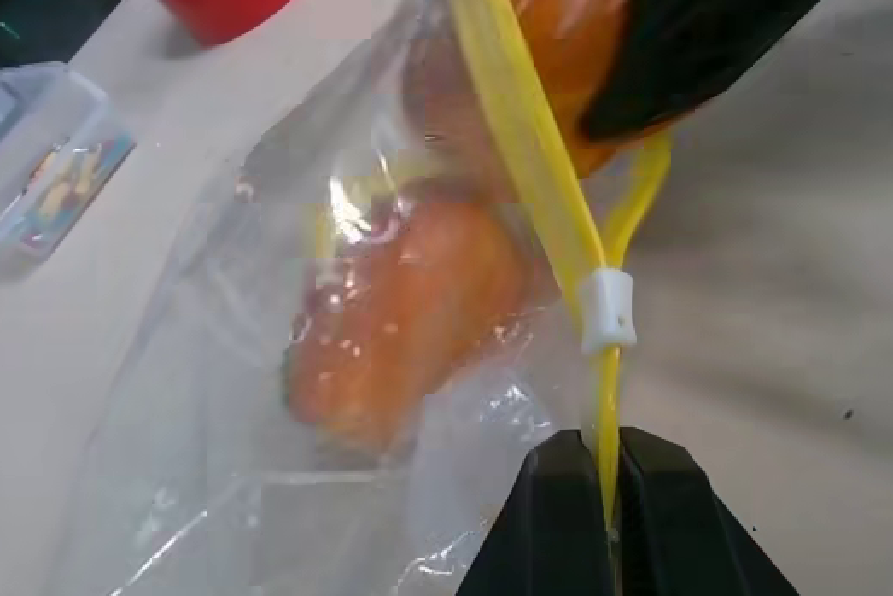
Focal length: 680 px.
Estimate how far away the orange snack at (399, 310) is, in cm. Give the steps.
Physical size ≈ 7.2 cm
Edge pixels: (301, 418), (490, 211)
Size in pixels = √((490 − 301)² + (418 − 211)²) = 280 px
Depth = focal length × physical size ÷ size in pixels = 680 × 7.2 ÷ 280 = 17.5 cm
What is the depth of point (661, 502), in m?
0.074
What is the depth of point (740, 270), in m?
0.152
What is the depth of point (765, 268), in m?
0.150
